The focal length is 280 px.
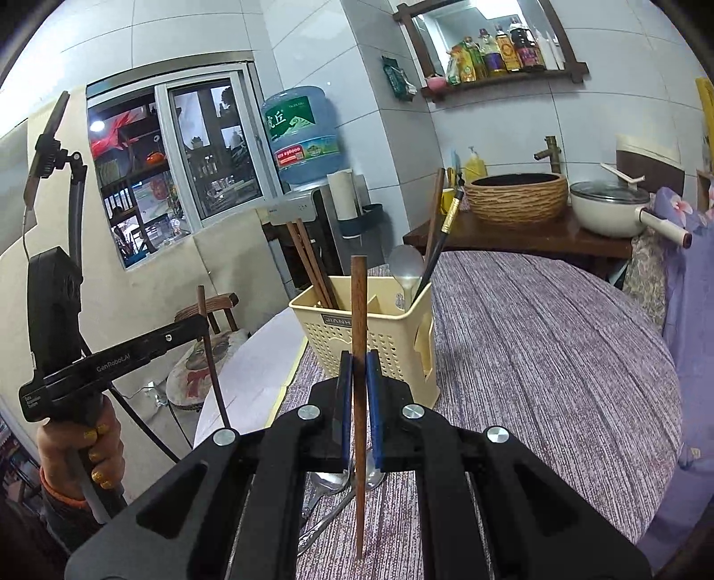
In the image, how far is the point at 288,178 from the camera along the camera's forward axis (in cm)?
97.8

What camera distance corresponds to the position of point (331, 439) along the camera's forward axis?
0.067 metres

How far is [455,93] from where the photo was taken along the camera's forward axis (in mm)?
929

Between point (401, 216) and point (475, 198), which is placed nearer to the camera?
point (475, 198)

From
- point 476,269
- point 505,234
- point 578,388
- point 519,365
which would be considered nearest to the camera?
point 578,388

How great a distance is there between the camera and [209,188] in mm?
967

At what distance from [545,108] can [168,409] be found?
1.830 m

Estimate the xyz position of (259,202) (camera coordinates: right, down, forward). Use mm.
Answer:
(-429, -374, 1101)

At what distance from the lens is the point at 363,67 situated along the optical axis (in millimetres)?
755

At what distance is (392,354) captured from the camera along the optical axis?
239 mm

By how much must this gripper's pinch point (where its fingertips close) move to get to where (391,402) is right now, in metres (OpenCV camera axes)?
(0.009, -0.001, -0.050)

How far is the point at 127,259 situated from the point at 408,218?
109.2 centimetres

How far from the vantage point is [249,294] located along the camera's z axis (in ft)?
3.541

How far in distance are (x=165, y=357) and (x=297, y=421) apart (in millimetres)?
1065

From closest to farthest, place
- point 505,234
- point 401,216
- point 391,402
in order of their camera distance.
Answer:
point 391,402
point 505,234
point 401,216

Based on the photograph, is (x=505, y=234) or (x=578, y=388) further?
(x=505, y=234)

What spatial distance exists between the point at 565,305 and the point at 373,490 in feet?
1.327

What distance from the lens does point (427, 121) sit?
1045 millimetres

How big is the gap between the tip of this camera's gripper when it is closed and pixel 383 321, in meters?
0.096

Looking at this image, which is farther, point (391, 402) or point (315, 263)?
point (315, 263)

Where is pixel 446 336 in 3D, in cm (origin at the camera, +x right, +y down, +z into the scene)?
(13.7, 7.5, 40.5)

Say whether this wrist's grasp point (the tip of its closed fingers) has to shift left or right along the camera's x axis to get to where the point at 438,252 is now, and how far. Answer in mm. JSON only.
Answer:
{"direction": "right", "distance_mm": 71}

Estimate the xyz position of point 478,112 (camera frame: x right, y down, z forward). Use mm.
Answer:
(518, -755, 917)

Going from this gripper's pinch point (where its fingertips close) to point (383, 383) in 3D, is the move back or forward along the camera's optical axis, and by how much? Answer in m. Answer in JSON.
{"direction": "back", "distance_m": 0.039}

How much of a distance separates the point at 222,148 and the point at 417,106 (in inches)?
34.35

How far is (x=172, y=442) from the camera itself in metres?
0.752

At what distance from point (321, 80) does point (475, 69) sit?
63.3 centimetres
